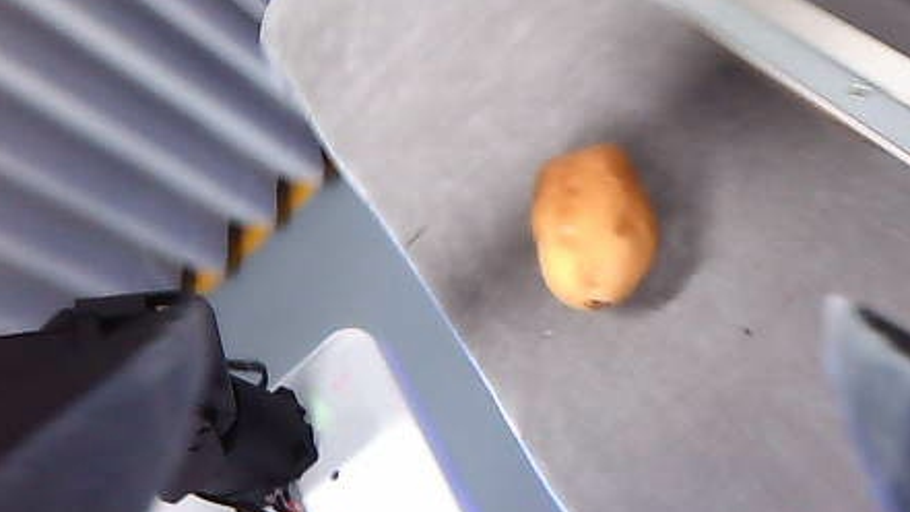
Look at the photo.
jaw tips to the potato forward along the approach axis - 0.294 m
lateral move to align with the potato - 0.030 m right
